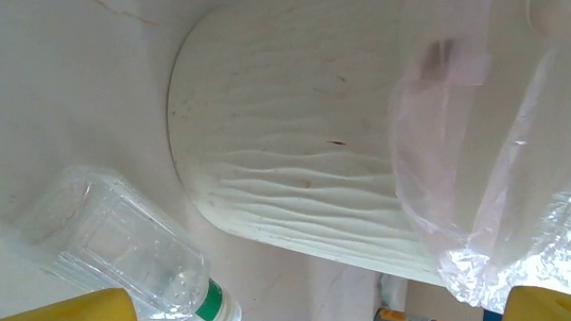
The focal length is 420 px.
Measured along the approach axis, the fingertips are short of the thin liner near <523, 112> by 7.8 cm.
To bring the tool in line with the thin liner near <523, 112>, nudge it right.
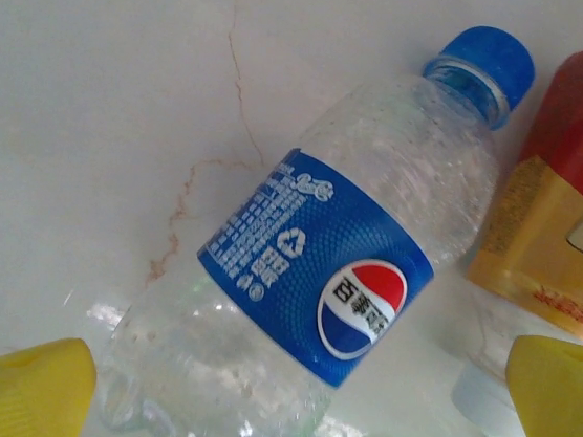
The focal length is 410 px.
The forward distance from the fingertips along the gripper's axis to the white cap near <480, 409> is 2.1 cm.
